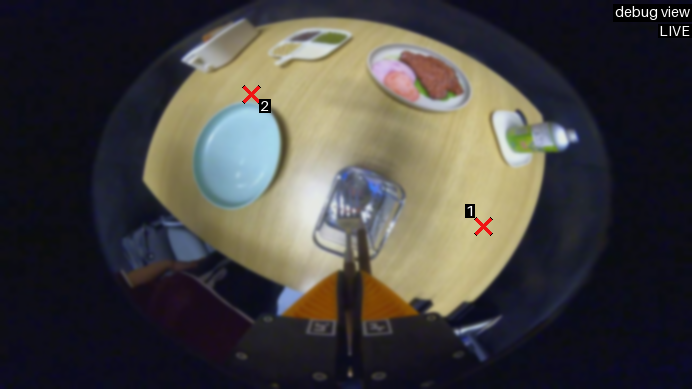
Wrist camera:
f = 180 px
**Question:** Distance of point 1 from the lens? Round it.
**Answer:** Somewhere near 27 cm.

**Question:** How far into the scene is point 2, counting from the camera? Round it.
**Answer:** Around 24 cm.

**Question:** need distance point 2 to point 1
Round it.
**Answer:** 54 cm

